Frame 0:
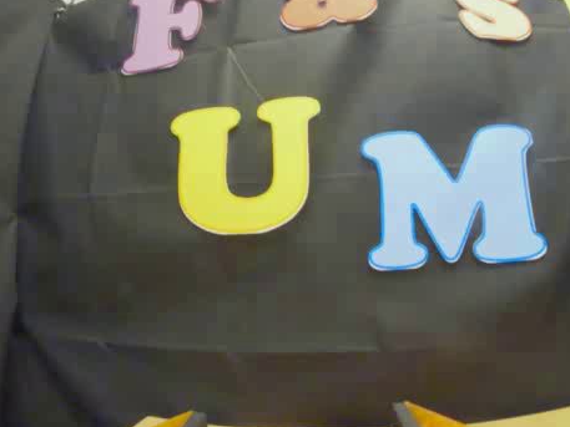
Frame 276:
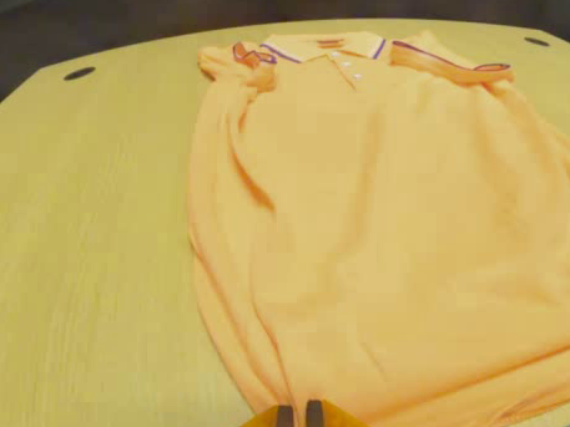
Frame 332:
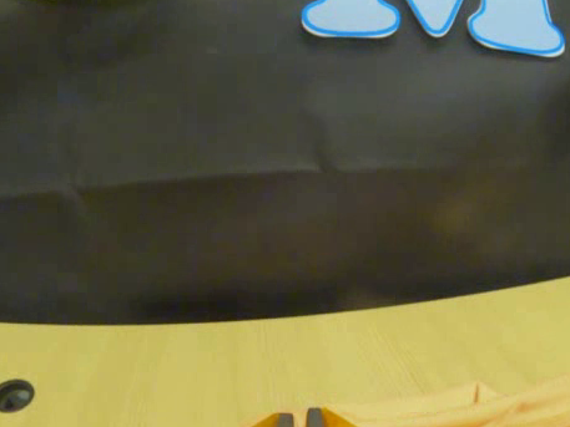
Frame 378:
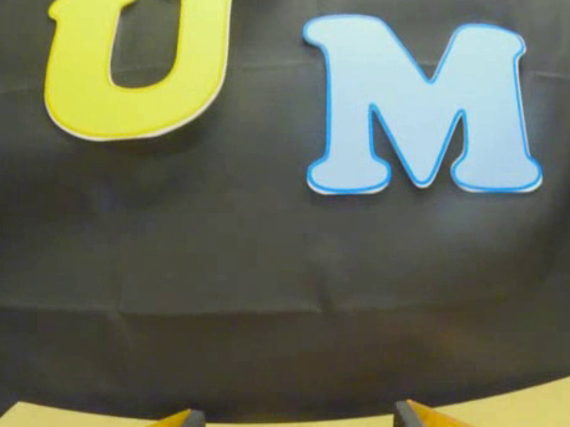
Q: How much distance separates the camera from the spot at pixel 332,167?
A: 22.5 inches
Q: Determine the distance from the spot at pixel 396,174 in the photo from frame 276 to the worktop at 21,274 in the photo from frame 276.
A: 10.9 inches
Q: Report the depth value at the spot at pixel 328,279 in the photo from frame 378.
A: 22.0 inches
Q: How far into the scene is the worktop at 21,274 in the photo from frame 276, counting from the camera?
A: 9.0 inches
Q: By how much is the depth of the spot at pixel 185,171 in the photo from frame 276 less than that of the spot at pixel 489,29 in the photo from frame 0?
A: 24.6 inches
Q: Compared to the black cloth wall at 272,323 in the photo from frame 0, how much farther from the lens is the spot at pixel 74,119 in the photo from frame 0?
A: 8.7 inches
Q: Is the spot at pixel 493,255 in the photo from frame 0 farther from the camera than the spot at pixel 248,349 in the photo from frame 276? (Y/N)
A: Y
